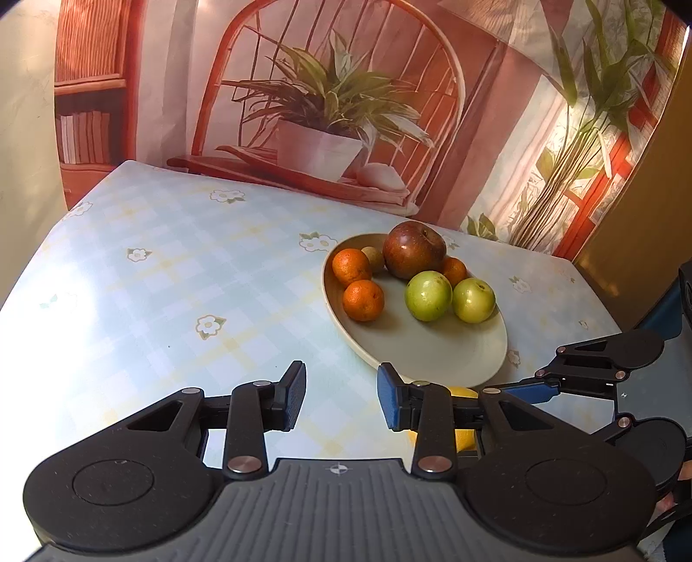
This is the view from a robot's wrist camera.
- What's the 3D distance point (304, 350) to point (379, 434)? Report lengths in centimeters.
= 8.8
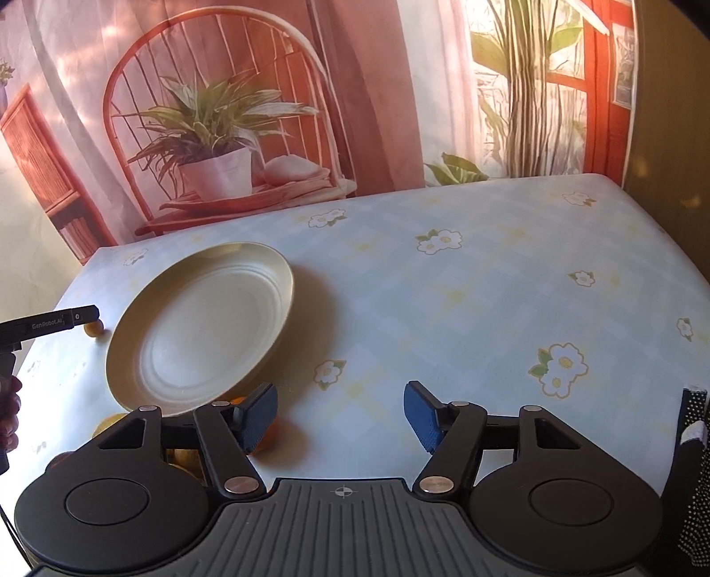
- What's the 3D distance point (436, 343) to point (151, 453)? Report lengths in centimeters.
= 20.2
